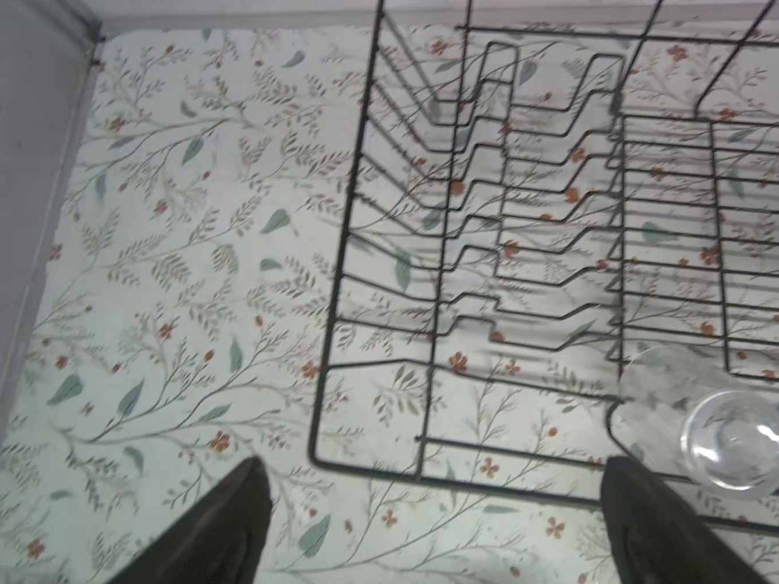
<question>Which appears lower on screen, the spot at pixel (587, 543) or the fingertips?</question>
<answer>The spot at pixel (587, 543)</answer>
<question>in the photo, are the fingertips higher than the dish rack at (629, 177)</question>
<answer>No</answer>
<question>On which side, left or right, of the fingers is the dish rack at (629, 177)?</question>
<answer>Right</answer>
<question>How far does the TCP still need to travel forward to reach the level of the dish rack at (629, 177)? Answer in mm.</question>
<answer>287 millimeters</answer>
